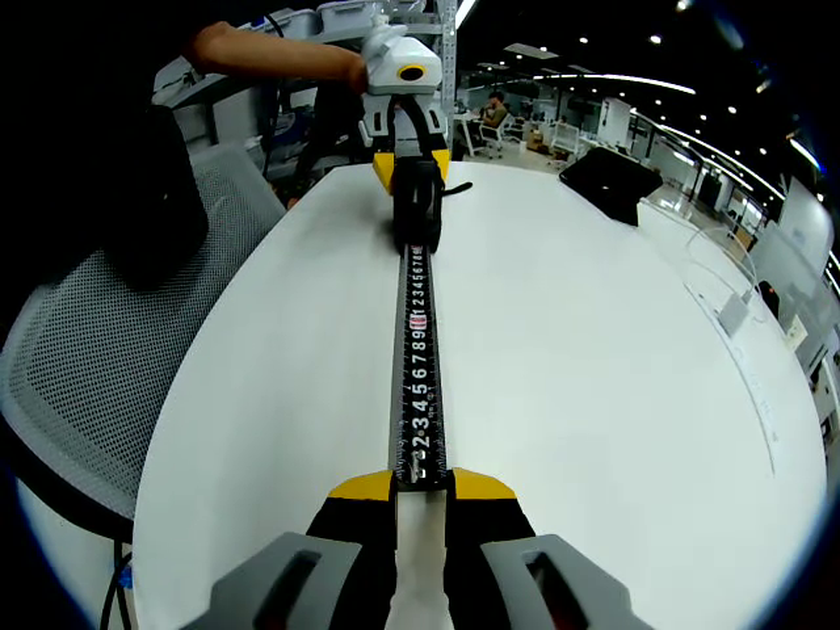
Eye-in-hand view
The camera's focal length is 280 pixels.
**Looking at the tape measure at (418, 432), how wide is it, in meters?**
0.025 meters

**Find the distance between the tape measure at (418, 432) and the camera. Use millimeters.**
130 millimeters

